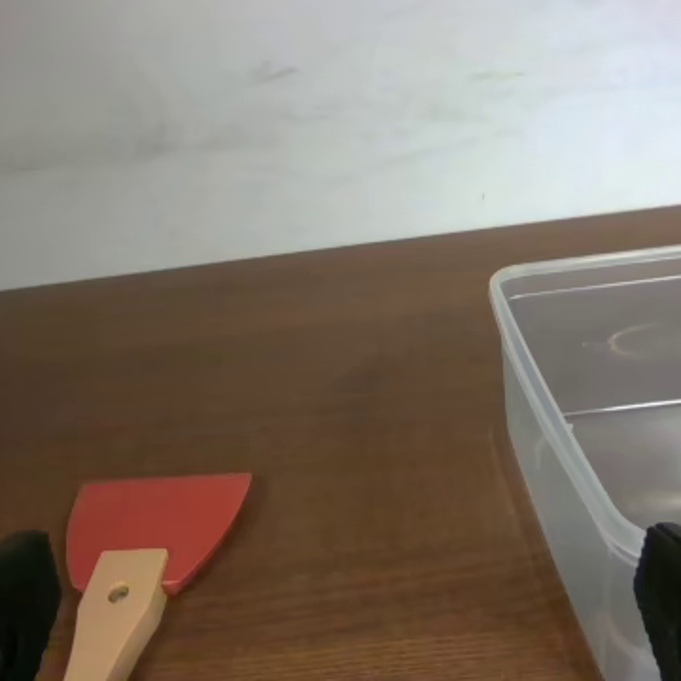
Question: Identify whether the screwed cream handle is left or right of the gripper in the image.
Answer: Left

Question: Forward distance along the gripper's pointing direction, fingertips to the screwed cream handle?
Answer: Around 12.4 cm

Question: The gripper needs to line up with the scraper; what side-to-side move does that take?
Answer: Left by 10.3 cm

